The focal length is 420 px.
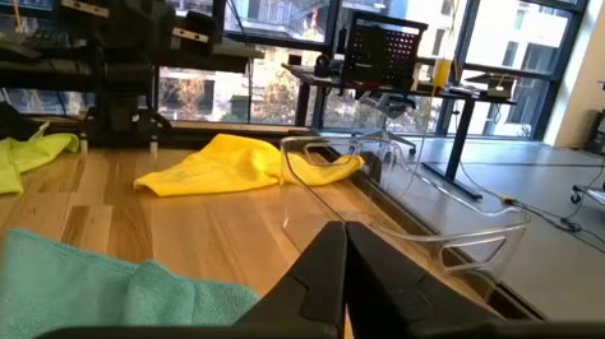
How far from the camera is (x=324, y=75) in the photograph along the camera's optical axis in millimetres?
2460

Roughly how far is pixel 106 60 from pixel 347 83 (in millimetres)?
1713

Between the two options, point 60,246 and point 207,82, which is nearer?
point 60,246

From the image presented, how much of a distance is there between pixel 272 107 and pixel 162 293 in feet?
9.518

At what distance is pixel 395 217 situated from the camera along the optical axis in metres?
0.574

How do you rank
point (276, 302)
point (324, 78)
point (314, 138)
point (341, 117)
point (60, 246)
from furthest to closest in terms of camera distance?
point (341, 117) → point (324, 78) → point (314, 138) → point (60, 246) → point (276, 302)

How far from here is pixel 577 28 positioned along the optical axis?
13.431 feet

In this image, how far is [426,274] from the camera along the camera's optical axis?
75 mm

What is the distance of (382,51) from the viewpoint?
7.298ft

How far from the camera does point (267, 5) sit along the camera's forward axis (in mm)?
2990

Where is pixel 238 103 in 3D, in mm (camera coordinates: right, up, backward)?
(-473, 484, -3059)

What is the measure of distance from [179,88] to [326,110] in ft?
3.547

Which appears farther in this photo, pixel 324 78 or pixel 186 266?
pixel 324 78

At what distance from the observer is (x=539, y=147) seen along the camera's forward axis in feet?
15.530

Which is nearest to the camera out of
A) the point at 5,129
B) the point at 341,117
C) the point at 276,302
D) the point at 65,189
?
the point at 276,302

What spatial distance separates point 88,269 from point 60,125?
0.387m

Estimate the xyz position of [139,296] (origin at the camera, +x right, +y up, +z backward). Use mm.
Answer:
(-137, -107, -349)

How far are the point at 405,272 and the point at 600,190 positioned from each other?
3944 mm

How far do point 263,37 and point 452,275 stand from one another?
2.845m

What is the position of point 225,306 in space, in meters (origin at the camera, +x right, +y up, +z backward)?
(-0.066, -0.118, -0.358)

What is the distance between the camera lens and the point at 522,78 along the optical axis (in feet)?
13.662

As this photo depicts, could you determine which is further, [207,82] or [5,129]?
[207,82]

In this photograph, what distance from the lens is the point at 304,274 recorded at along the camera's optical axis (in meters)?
0.075
